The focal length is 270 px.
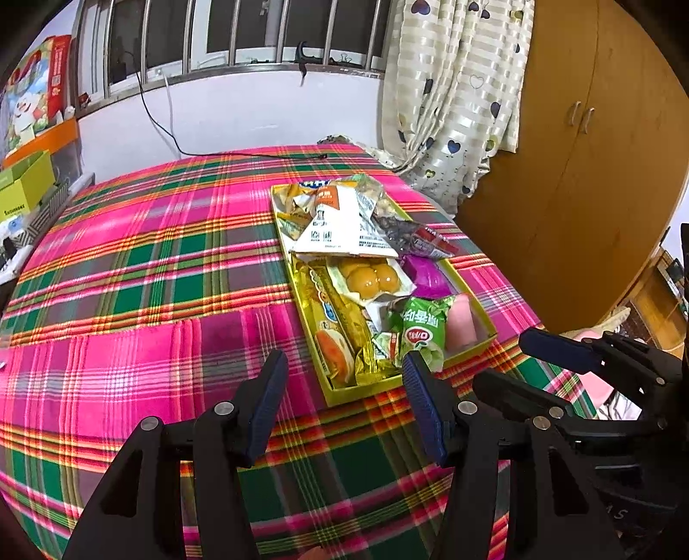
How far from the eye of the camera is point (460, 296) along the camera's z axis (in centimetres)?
21.1

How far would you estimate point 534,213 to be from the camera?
736 millimetres

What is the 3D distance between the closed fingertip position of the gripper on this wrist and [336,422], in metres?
0.071

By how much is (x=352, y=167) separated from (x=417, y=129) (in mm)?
413

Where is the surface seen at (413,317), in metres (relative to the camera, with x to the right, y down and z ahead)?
(0.049, 0.020, 0.180)

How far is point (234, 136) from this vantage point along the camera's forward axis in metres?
0.663

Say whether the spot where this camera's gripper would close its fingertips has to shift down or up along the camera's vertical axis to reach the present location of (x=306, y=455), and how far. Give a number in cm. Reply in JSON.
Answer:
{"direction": "down", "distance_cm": 7.6}

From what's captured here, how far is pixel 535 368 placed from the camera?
21.4cm

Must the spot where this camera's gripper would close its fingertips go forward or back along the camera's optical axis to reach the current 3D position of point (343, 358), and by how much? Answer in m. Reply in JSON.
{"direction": "forward", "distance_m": 0.046}

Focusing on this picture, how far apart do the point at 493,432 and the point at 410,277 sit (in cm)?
18.2

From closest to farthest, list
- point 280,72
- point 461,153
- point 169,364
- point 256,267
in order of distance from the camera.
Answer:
point 169,364 → point 256,267 → point 280,72 → point 461,153

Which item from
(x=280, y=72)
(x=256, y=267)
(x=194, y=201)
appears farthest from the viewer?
(x=280, y=72)

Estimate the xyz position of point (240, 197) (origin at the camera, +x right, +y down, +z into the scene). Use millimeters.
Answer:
(-156, -140, 366)

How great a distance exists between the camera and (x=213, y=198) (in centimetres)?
35.7

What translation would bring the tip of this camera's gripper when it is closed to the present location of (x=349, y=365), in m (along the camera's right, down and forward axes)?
(0.005, 0.017, 0.047)

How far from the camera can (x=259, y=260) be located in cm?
27.4

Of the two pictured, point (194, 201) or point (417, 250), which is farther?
point (194, 201)

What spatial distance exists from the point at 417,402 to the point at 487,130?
990 mm

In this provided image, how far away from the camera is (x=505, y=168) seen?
0.797 meters

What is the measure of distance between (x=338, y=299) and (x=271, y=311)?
0.061m

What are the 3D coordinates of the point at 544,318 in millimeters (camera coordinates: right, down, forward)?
(750, 109, 774)

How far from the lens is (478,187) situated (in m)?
0.944

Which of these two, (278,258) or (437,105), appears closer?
(278,258)

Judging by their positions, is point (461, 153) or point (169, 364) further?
point (461, 153)

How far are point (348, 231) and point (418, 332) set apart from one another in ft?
0.309

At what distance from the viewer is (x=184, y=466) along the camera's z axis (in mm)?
126
